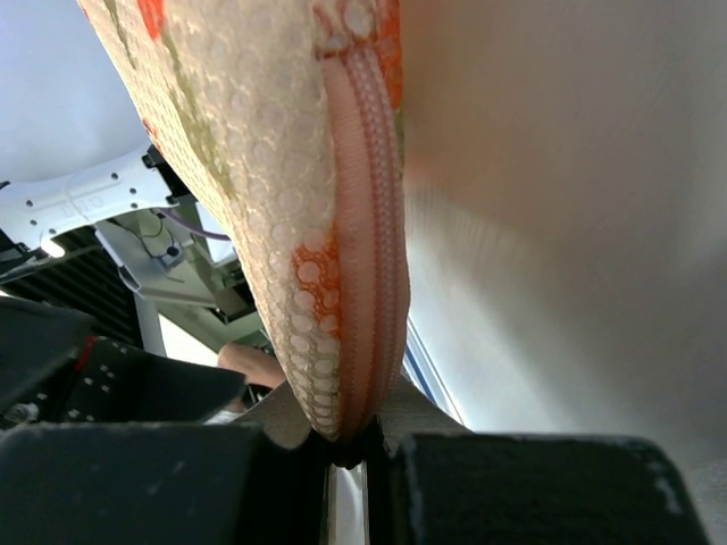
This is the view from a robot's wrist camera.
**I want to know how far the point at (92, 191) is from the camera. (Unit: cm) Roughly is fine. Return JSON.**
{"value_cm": 46}

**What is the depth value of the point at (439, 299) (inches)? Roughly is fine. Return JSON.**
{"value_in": 8}

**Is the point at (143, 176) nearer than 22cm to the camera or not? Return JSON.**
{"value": false}

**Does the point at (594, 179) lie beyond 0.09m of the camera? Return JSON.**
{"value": false}

